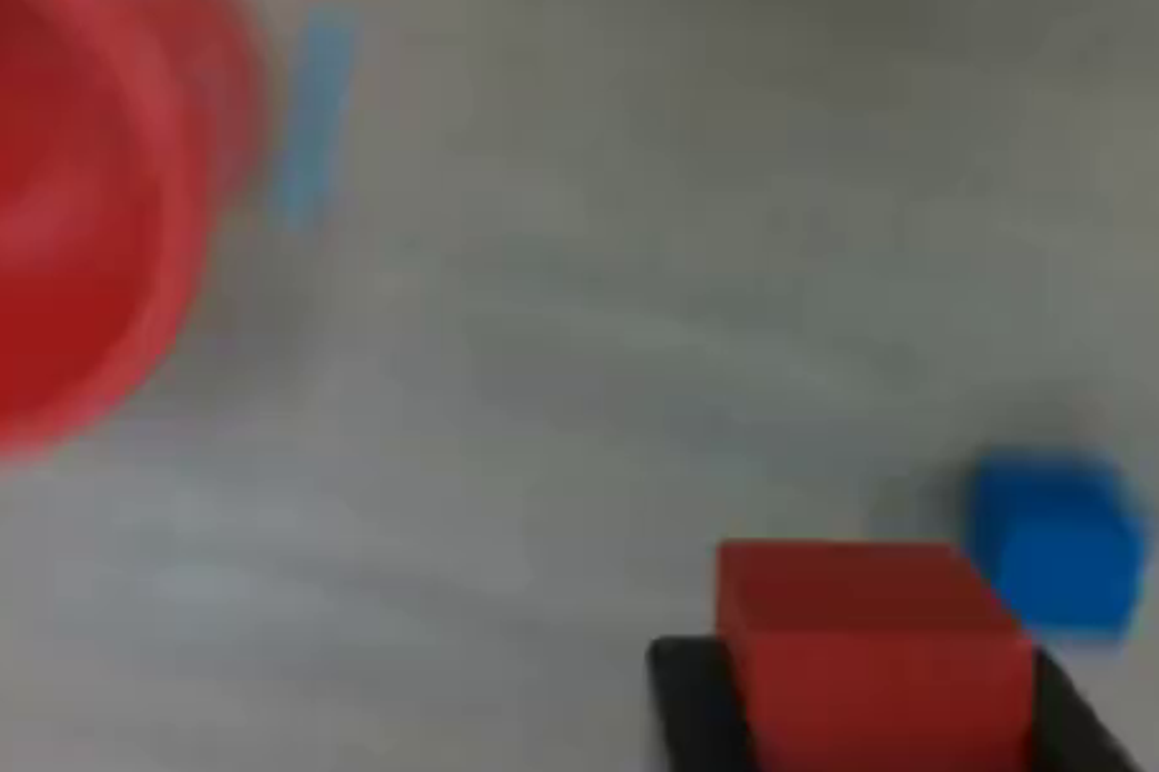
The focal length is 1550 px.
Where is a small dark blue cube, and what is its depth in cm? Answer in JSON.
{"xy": [1055, 523], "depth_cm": 28.3}
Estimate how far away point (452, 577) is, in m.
0.32
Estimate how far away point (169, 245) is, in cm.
22.6
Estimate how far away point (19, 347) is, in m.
0.27
